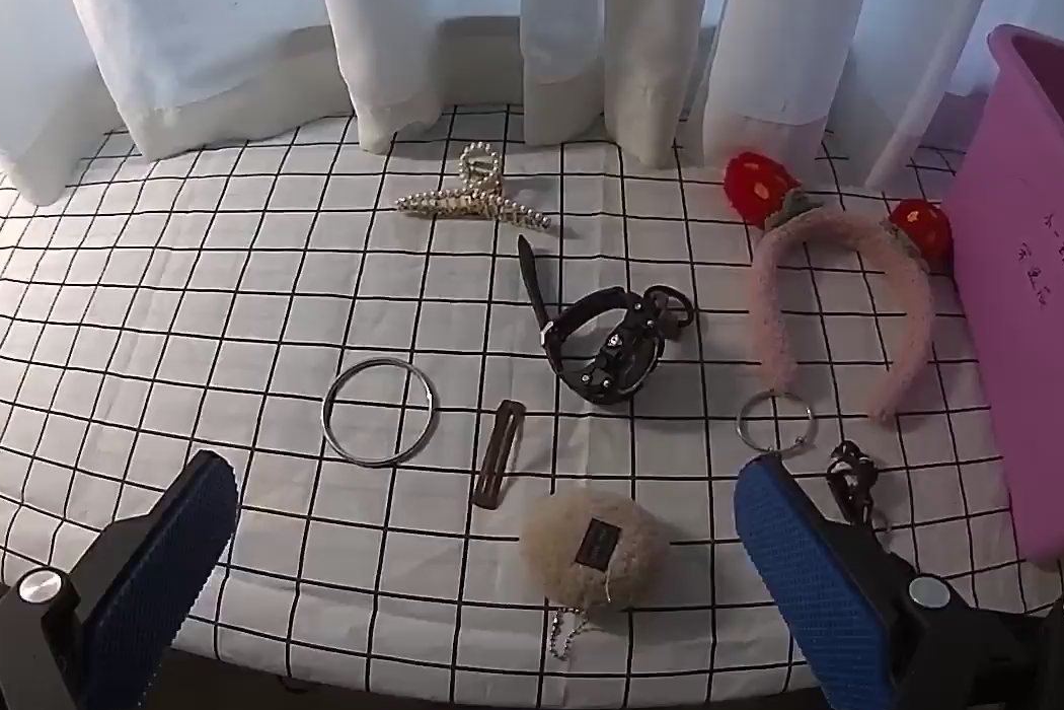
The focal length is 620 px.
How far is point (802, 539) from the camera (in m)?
0.083
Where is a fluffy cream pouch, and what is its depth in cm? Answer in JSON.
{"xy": [596, 549], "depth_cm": 28.0}
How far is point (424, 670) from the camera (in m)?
0.286
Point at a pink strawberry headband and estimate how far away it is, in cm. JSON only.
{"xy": [842, 305], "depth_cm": 39.2}
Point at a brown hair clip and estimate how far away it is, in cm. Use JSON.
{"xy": [498, 468], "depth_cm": 34.6}
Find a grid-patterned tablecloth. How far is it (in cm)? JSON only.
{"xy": [183, 295], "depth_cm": 43.6}
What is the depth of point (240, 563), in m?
0.322
